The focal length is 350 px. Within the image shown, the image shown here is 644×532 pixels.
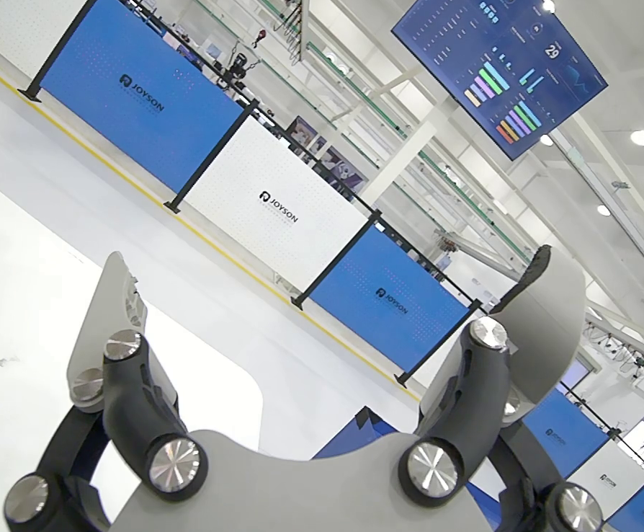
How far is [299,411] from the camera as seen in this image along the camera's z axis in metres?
1.935

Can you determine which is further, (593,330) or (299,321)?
(593,330)

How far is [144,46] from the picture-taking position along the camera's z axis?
8.155 ft

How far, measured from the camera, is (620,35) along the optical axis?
9.655 ft

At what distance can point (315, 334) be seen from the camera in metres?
2.968

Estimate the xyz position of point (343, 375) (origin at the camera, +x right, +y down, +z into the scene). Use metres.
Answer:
(0.126, 0.829, 2.713)

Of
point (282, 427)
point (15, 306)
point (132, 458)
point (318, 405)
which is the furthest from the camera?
point (318, 405)

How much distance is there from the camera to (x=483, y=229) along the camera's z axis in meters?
5.377

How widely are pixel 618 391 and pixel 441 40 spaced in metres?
6.150

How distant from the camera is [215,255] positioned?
2.788m

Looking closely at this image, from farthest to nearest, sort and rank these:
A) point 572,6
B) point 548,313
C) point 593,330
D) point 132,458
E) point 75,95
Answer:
point 593,330, point 572,6, point 75,95, point 548,313, point 132,458

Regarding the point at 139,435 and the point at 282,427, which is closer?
the point at 139,435

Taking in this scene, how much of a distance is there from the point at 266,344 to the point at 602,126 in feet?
15.890

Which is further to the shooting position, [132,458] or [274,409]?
[274,409]

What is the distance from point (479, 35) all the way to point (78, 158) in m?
3.201

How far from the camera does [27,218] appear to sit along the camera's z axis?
49.8 cm

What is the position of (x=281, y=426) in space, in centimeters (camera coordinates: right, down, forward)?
(-21.3, 76.7, 172.7)

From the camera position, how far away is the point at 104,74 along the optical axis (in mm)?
2539

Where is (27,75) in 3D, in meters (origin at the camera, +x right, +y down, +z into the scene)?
(-2.327, -1.476, 2.455)

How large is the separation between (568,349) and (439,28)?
3.202 meters

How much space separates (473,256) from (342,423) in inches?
163.26

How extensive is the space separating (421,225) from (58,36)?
469.9cm

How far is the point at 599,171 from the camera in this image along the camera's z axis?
13.948 ft
